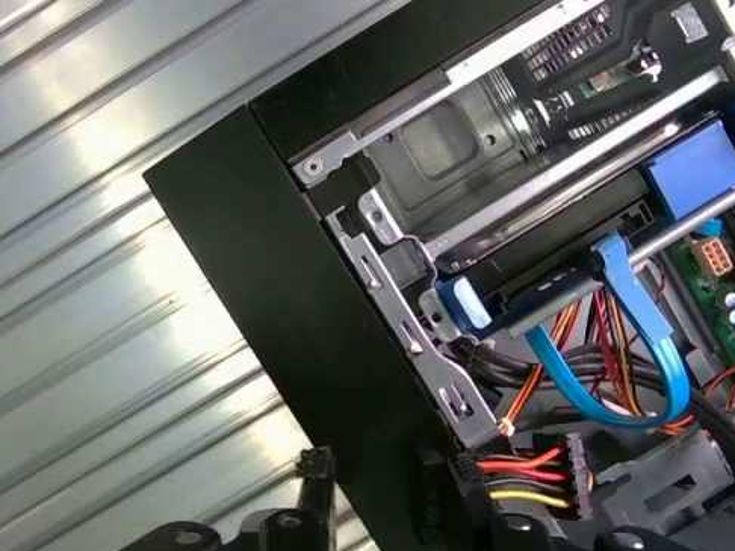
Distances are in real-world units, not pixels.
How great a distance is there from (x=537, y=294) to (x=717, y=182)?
6.5 centimetres

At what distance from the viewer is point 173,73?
1.064ft

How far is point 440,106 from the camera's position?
1.094 feet

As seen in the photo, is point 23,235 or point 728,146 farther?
point 23,235

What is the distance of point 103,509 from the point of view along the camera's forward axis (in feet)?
1.14

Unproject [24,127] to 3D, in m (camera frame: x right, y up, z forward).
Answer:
(-0.193, 0.083, 0.323)

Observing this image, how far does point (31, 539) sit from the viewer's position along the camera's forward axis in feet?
1.14

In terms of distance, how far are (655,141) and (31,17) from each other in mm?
321

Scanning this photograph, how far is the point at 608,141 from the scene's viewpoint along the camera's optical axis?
0.19 metres

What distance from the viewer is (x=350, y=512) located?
34.7 centimetres

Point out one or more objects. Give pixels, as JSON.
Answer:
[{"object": "coloured power wires", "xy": [522, 473]}]

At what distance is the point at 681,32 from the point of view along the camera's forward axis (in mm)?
198

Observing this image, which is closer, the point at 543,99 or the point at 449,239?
the point at 449,239

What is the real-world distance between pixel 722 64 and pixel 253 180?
5.89 inches

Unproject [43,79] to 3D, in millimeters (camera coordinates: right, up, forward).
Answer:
(-182, 110, 320)

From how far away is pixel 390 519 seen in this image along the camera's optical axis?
177 mm

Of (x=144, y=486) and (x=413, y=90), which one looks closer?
(x=413, y=90)

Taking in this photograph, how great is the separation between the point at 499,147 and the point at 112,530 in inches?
12.43
